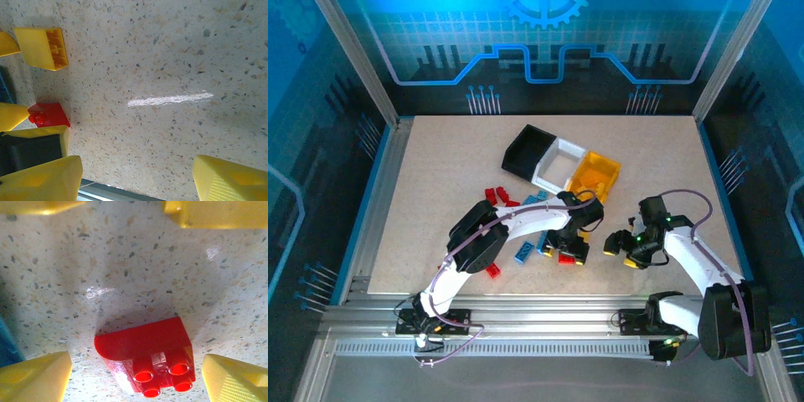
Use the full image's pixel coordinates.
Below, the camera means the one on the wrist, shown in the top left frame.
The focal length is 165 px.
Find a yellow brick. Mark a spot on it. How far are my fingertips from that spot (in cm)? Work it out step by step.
Where the fingertips would meet: at (137, 163), depth: about 9.3 cm
Yellow brick: at (42, 48), depth: about 12.7 cm
Forward = object depth - fingertip depth = 12.7 - 9.3 = 3.4 cm
Right of the fingertips: about -7.4 cm
Down from the fingertips: about -7.7 cm
Total distance = sqrt(forward^2 + right^2 + down^2) = sqrt(3.4^2 + (-7.4)^2 + (-7.7)^2) = 11.2 cm
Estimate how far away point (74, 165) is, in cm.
8.2
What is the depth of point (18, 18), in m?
0.15
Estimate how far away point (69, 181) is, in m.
0.08
